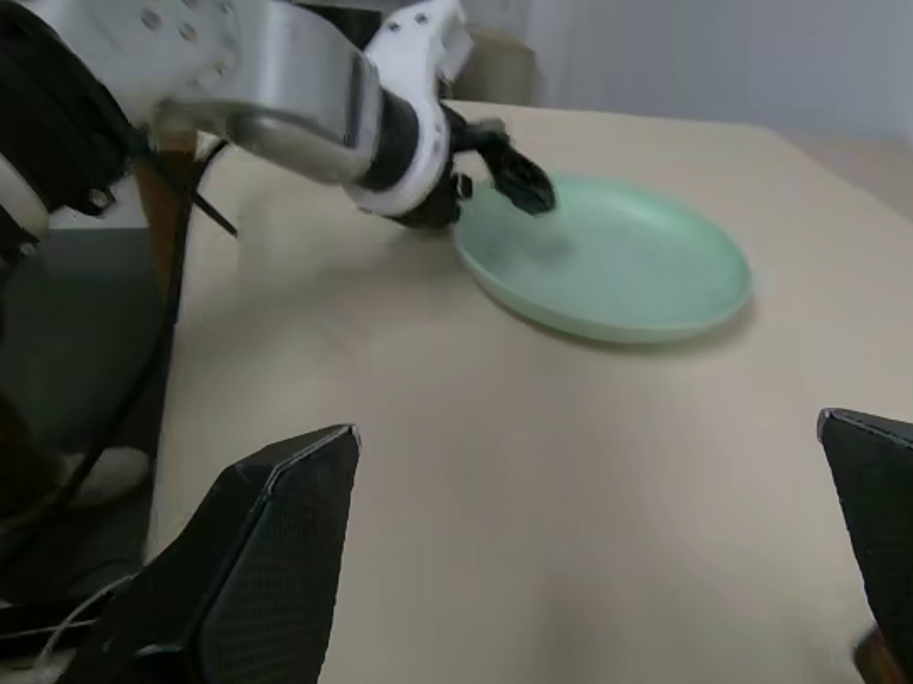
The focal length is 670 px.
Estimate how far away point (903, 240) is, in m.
0.551
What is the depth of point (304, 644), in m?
0.077
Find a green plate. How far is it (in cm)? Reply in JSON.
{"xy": [622, 265], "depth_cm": 42.2}
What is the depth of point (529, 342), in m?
0.349
